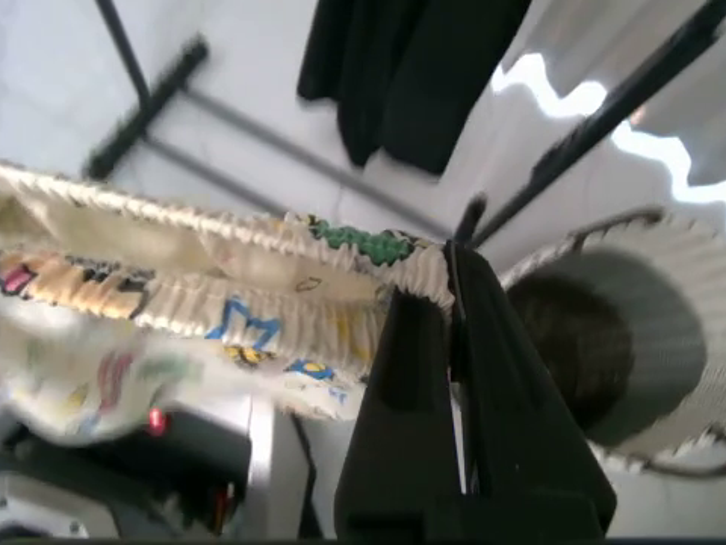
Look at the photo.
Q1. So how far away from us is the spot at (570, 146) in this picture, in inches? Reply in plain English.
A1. The spot at (570, 146) lies at roughly 22.3 inches from the camera.

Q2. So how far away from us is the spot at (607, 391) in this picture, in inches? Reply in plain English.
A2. The spot at (607, 391) lies at roughly 36.9 inches from the camera.

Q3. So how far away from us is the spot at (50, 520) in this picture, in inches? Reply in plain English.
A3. The spot at (50, 520) lies at roughly 16.7 inches from the camera.

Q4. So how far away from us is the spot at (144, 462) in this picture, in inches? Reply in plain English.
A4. The spot at (144, 462) lies at roughly 27.0 inches from the camera.

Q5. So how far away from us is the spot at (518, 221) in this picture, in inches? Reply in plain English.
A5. The spot at (518, 221) lies at roughly 45.1 inches from the camera.

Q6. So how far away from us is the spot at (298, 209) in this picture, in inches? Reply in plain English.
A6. The spot at (298, 209) lies at roughly 41.9 inches from the camera.

